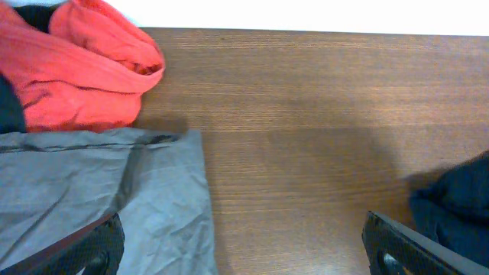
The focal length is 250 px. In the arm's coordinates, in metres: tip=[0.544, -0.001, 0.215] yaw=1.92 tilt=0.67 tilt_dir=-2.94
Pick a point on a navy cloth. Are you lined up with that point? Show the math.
Navy cloth: pixel (12, 121)
Going straight down, the gripper lands at: (222, 200)
Error right in the picture ≈ -0.233 m
Error up in the picture ≈ 0.082 m
Picture right, in the arm's axes = (cos(yaw), sin(yaw)) = (cos(1.92), sin(1.92)) = (-0.342, 0.940)
Picture up, in the arm's axes = (-sin(yaw), cos(yaw)) = (-0.940, -0.342)
Move = error right × picture right + error up × picture up = -0.233 × (-0.342, 0.940) + 0.082 × (-0.940, -0.342) = (0.003, -0.247) m
New position = tip + move = (0.544, -0.001) + (0.003, -0.247) = (0.547, -0.248) m
Length of the move = √(0.003² + (-0.247)²) = 0.247 m
Lined up (within 0.02 m)? 0.247 ≥ 0.02, so no
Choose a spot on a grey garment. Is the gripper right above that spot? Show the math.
Grey garment: pixel (79, 175)
Going straight down, the gripper lands at: (222, 200)
Error right in the picture ≈ -0.153 m
Error up in the picture ≈ 0.025 m
Picture right, in the arm's axes = (cos(yaw), sin(yaw)) = (cos(1.92), sin(1.92)) = (-0.342, 0.940)
Picture up, in the arm's axes = (-sin(yaw), cos(yaw)) = (-0.940, -0.342)
Move = error right × picture right + error up × picture up = -0.153 × (-0.342, 0.940) + 0.025 × (-0.940, -0.342) = (0.029, -0.152) m
New position = tip + move = (0.544, -0.001) + (0.029, -0.152) = (0.573, -0.153) m
Length of the move = √(0.029² + (-0.152)²) = 0.155 m
Lined up (within 0.02 m)? 0.155 ≥ 0.02, so no
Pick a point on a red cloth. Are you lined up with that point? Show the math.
Red cloth: pixel (82, 69)
Going straight down, the gripper lands at: (222, 200)
Error right in the picture ≈ -0.167 m
Error up in the picture ≈ 0.145 m
Picture right, in the arm's axes = (cos(yaw), sin(yaw)) = (cos(1.92), sin(1.92)) = (-0.342, 0.940)
Picture up, in the arm's axes = (-sin(yaw), cos(yaw)) = (-0.940, -0.342)
Move = error right × picture right + error up × picture up = -0.167 × (-0.342, 0.940) + 0.145 × (-0.940, -0.342) = (-0.079, -0.207) m
New position = tip + move = (0.544, -0.001) + (-0.079, -0.207) = (0.465, -0.208) m
Length of the move = √((-0.079)² + (-0.207)²) = 0.222 m
Lined up (within 0.02 m)? 0.222 ≥ 0.02, so no
